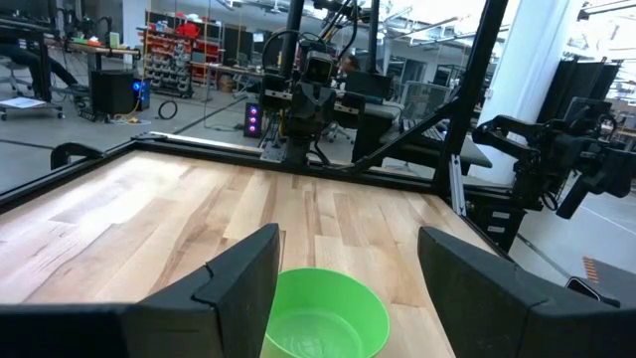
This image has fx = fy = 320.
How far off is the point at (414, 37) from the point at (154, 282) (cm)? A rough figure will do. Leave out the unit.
457
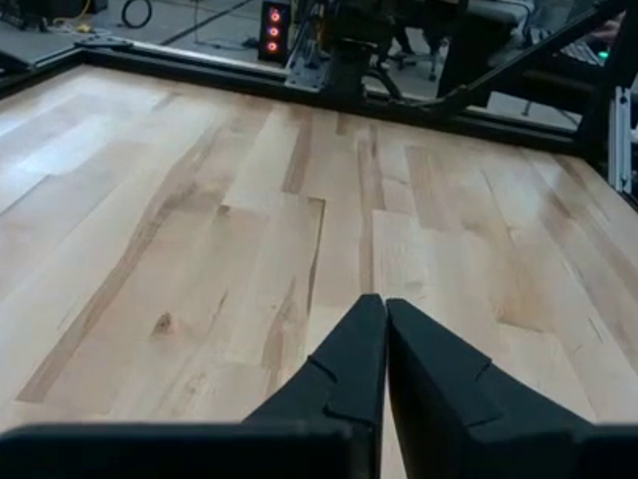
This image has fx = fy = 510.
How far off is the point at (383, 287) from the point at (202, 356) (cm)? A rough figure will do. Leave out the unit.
15
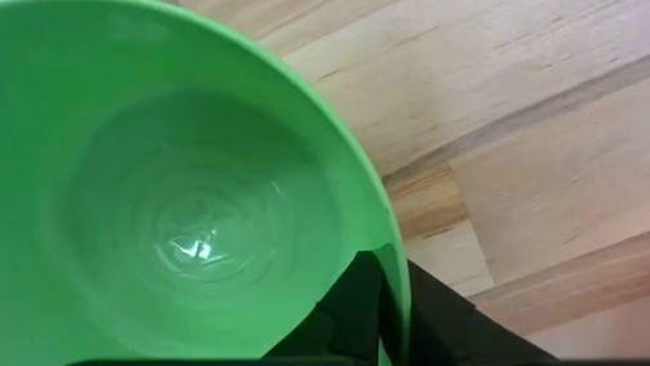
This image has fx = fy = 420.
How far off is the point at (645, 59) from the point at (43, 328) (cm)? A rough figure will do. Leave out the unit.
18
